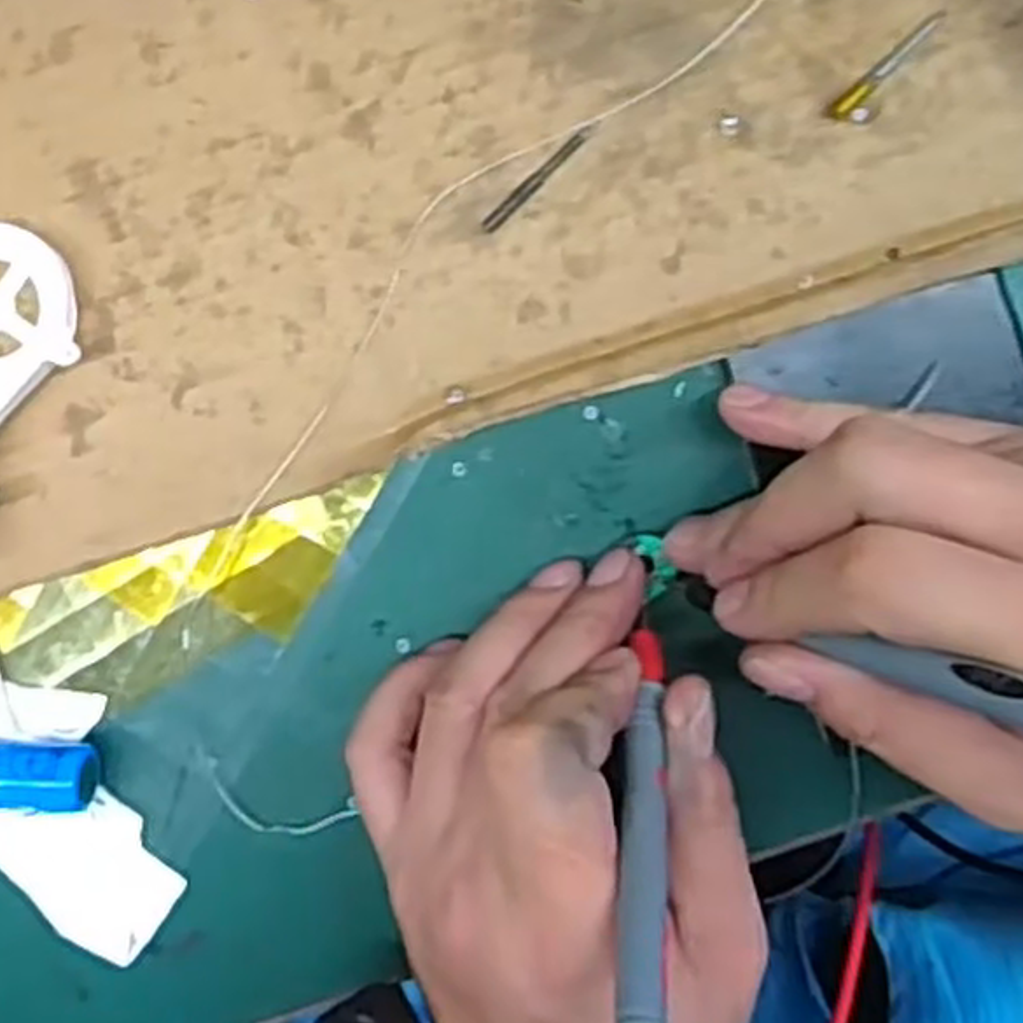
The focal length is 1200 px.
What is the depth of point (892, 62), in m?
0.32
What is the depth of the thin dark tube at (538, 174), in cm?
32.9
